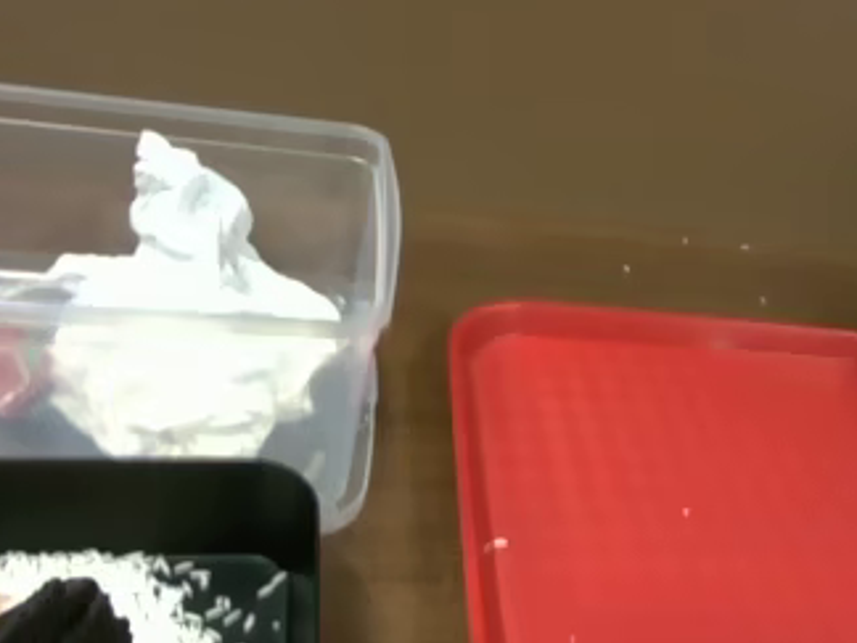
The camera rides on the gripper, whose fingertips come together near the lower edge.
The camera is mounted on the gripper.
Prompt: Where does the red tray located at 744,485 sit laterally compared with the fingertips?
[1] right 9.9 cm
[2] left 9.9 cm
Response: 1

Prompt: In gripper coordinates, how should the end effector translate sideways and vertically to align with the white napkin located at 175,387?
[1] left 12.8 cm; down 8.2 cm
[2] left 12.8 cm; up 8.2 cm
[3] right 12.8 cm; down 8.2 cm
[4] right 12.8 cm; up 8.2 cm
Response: 1

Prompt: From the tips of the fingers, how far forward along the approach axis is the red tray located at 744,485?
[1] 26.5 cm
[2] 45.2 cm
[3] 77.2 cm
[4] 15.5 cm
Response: 1

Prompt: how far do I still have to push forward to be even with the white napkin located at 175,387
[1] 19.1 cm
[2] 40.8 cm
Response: 1

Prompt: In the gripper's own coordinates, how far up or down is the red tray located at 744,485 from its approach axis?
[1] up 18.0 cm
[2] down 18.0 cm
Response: 2

